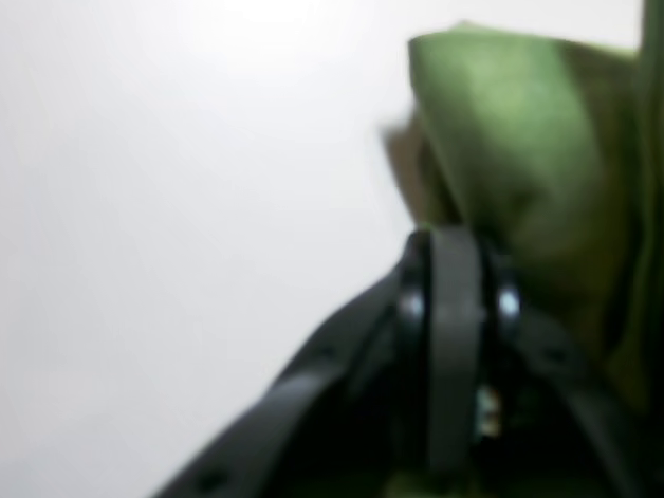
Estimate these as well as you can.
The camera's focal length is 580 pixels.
How far from the camera would you say point (x=203, y=293) is? (in m) Roughly is fine. Seen from the camera, point (x=203, y=293) lies at a depth of 0.12 meters.
What's the distance from my viewpoint to point (x=362, y=142)? (in m) Roughly is fine. Point (x=362, y=142) is at a depth of 0.12 meters.
What's the camera's distance to point (x=226, y=253)? (in m) Roughly is fine. Seen from the camera, point (x=226, y=253) lies at a depth of 0.12 meters.
From the viewpoint of this shot, is point (x=172, y=343) under 0.3 meters away? Yes
camera to point (x=333, y=3) distance pls
(in m) Roughly is fine. The z-distance from the camera to point (x=333, y=3) is 0.12 meters.
depth from camera for point (x=432, y=183)
(in m) Roughly is fine. As far as I can tell, point (x=432, y=183) is 0.13 meters from the camera.
What distance is point (x=63, y=152) from the camera at? (in m) Roughly is fine. From the lens, point (x=63, y=152) is about 0.12 meters away.
